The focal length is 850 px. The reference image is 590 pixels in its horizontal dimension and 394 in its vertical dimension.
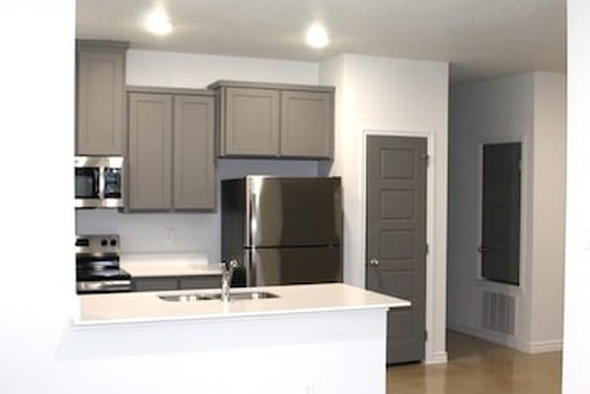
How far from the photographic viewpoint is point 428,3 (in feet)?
16.3

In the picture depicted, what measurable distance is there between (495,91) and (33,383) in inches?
213

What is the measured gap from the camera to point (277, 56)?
7.07 meters

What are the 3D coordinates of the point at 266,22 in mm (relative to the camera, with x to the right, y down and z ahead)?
(-183, -1139, 5626)

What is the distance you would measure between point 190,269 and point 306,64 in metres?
2.04

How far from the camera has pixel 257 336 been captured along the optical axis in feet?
15.3

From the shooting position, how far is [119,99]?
6.50 meters

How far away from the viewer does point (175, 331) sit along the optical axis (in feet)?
14.7

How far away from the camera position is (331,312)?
15.9ft

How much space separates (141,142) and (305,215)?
1.36 meters

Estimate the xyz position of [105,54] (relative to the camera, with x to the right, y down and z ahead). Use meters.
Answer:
(-1.40, -1.05, 6.47)

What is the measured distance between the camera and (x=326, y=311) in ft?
15.7

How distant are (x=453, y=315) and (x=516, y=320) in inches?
46.7

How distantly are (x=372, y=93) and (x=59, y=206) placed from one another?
3.30 m

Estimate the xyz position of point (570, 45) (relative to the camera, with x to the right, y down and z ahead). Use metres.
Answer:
(1.39, -0.76, 4.22)

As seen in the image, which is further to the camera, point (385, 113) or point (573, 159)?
point (385, 113)

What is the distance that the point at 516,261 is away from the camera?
25.6 ft

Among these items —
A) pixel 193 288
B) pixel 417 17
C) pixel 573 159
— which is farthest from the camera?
pixel 193 288

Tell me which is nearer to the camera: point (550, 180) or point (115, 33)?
point (115, 33)

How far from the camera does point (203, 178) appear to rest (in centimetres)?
679

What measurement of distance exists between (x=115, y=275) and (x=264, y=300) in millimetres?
1828

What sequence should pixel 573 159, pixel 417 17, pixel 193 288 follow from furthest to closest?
pixel 193 288
pixel 417 17
pixel 573 159

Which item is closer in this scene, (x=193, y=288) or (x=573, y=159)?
(x=573, y=159)
